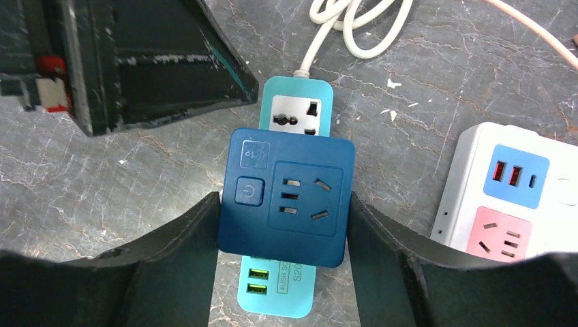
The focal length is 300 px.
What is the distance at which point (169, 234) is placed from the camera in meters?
0.092

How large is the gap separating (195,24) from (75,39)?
48 mm

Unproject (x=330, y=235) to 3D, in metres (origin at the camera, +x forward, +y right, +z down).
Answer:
(0.130, 0.019, 0.031)

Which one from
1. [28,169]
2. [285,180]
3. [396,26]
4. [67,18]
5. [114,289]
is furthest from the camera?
[28,169]

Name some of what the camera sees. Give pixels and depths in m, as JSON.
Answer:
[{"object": "dark blue cube plug", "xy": [287, 205], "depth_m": 0.132}, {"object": "teal power strip", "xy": [297, 112], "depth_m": 0.201}, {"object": "white power strip", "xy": [511, 197], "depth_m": 0.183}]

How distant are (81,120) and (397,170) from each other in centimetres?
19.6

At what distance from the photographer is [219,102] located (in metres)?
0.142

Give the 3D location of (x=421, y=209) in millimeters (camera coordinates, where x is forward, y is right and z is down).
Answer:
(216, 98, 33)

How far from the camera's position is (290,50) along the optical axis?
0.241 meters

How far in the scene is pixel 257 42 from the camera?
0.244 m

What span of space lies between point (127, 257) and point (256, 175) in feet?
0.236

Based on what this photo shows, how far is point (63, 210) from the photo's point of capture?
0.241 metres

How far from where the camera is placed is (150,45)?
0.358ft

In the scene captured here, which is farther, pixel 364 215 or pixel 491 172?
pixel 491 172

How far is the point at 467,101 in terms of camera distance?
0.730 ft

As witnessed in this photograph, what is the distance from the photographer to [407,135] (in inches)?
8.80

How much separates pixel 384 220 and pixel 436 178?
0.137 m

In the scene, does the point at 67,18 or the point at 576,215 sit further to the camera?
the point at 576,215
